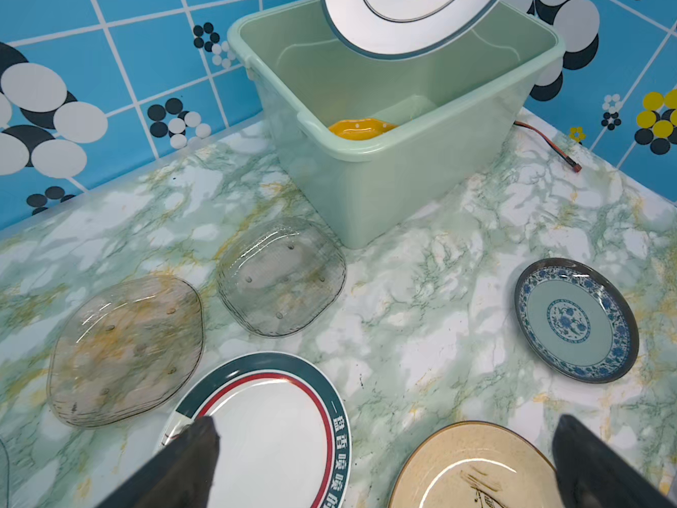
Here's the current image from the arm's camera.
tool tip to the cream plate at 476,505, distance please
It's 0.309 m.
What's the distance to the mint-green plastic bin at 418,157 from the camera position?
Approximately 0.387 m.
For alignment with the mint-green plastic bin, is a left correction of the hand required? (Y/N)
N
